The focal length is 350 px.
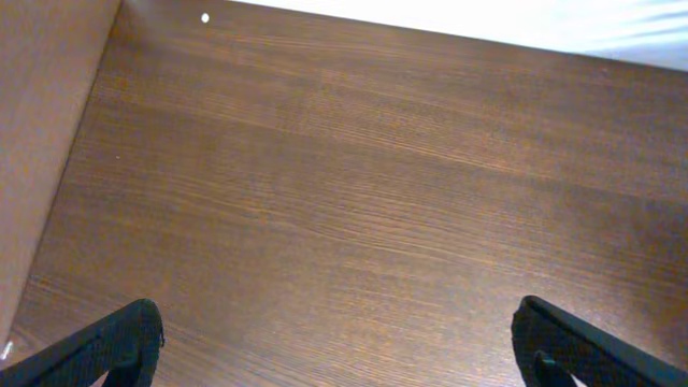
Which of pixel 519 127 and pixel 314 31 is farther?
pixel 314 31

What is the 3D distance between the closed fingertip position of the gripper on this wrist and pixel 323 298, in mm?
265

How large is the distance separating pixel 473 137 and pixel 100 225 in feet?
1.35

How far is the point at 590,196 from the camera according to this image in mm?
357

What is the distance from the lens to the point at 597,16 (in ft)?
1.08

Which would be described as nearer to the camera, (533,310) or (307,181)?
(533,310)

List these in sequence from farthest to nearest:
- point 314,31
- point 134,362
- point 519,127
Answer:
point 314,31 > point 519,127 > point 134,362

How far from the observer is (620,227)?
35.1cm

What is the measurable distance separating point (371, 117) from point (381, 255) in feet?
0.48

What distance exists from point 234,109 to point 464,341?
341 mm

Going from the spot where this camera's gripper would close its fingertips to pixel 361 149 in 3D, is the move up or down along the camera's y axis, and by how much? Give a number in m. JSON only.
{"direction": "up", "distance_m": 0.081}

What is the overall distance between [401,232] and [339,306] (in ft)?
0.32

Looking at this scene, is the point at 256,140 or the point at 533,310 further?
the point at 256,140

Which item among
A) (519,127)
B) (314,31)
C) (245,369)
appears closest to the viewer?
(245,369)

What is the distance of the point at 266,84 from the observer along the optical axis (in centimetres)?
39.2

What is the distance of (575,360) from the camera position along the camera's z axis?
72 mm

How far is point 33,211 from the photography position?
1.177 feet

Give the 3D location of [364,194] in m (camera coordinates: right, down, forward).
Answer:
(0.021, 0.000, 0.366)

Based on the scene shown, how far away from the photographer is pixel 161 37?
1.337ft

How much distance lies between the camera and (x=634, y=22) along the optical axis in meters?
0.33

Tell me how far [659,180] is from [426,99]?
254mm

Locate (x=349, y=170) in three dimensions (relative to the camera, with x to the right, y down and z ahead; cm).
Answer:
(0.5, -2.5, 37.1)

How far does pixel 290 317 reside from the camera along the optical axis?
13.69 inches

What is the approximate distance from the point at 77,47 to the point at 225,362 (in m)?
0.37

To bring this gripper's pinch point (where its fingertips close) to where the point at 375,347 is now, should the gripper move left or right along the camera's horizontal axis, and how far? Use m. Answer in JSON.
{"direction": "right", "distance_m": 0.031}

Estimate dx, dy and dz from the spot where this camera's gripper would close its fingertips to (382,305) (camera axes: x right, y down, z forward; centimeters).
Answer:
(3.8, 7.7, 25.1)

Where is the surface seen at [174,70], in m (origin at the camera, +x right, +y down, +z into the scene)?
(-0.196, -0.143, 0.399)
